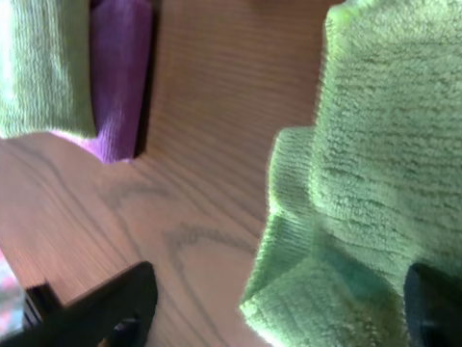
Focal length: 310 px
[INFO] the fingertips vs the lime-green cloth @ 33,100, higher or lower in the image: lower
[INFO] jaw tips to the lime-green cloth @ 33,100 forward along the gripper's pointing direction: 4.4 inches
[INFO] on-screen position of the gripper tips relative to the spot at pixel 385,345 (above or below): above
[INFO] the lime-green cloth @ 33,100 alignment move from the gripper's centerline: left: 5.7 inches, up: 1.3 inches
